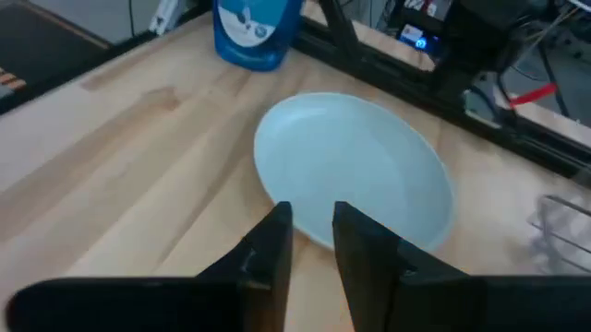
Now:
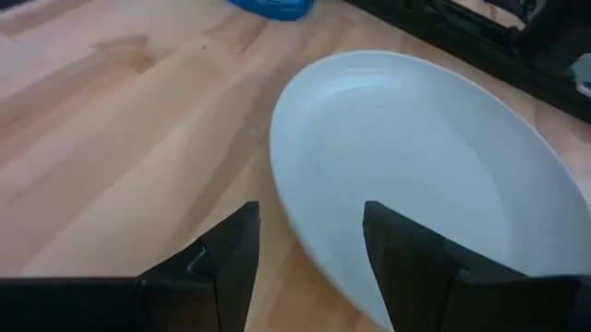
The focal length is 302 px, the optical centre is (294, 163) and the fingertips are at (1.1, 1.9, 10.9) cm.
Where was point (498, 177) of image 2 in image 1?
[401, 168]
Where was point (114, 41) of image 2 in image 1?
[154, 91]
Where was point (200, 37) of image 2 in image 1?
[208, 85]
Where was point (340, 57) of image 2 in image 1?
[299, 96]
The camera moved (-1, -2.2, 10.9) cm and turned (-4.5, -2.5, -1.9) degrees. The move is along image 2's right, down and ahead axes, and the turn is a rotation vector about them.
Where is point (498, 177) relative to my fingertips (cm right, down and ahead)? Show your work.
Match in image 1: (401, 168)
Lens distortion: small
With the camera's turn undone = (401, 168) rotated by (4.5, 2.5, 1.9) degrees = (416, 148)
Disparity in x = 416 - 498 = -82 px
Pixels from centre = 416 - 294 = 122 px
Depth = (focal length * move right - pixels from centre * move ahead) / disparity = (302 * (-1) - 122 * 10.9) / (-82) = (-302 - 1329.8) / (-82) = -1631.8 / (-82) = 19.9 cm
Right of the camera ~ 13.6 cm
Down from the camera ~ 1.0 cm
From the fingertips = (right, down, depth) - fingertips = (13.6, 1.0, 19.9) - (1.1, 1.9, 10.9) = (12.5, -0.9, 9.0) cm
Would closing now pinch that exact spot? no
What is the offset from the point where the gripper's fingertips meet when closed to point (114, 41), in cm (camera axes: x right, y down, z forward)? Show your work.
Match in image 1: (154, 91)
Lens distortion: small
With the camera's turn undone = (154, 91) rotated by (4.5, 2.5, 1.9) degrees = (170, 63)
Disparity in x = 170 - 114 = 56 px
Pixels from centre = 170 - 294 = -124 px
Depth = (focal length * move right - pixels from centre * move ahead) / disparity = (302 * (-1) - (-124) * 10.9) / 56 = (-302 - (-1351.6)) / 56 = 1049.6 / 56 = 18.7 cm
Right of the camera = (x - centre x) * depth / focal length = (114 - 294) * 18.7 / 302 = -11.1 cm
Down from the camera = (y - centre y) * depth / focal length = (41 - 163) * 18.7 / 302 = -7.6 cm
From the fingertips = (right, down, depth) - fingertips = (-11.1, -7.6, 18.7) - (1.1, 1.9, 10.9) = (-12.2, -9.5, 7.8) cm
Would closing now pinch that exact spot? no
